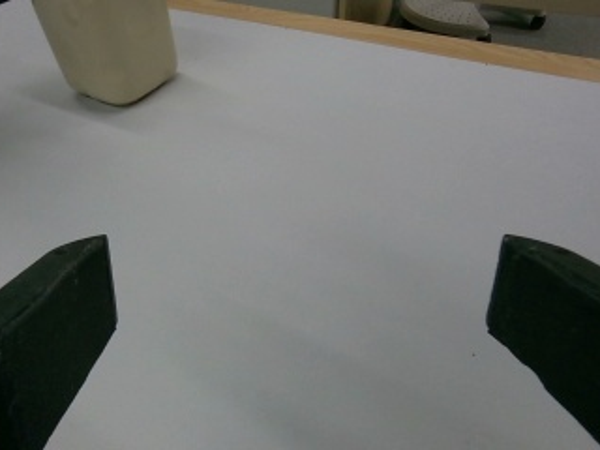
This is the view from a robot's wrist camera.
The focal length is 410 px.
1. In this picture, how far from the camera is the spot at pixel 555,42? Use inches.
68.6 inches.
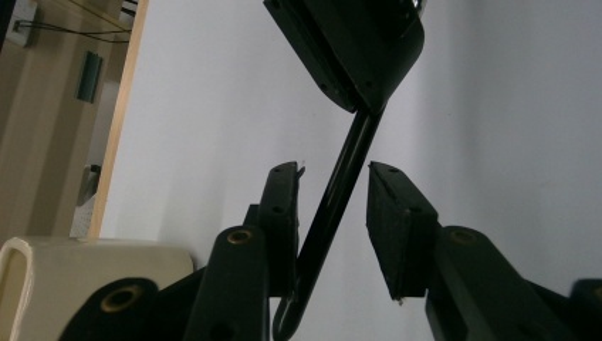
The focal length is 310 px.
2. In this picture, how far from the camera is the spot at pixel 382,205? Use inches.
3.4 inches.
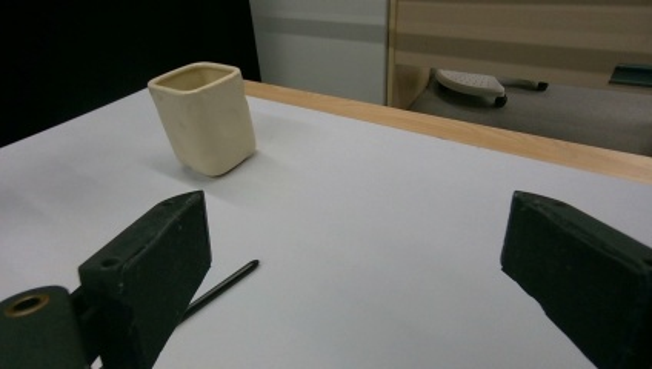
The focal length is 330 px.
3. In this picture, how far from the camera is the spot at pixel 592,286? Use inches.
2.7 inches.
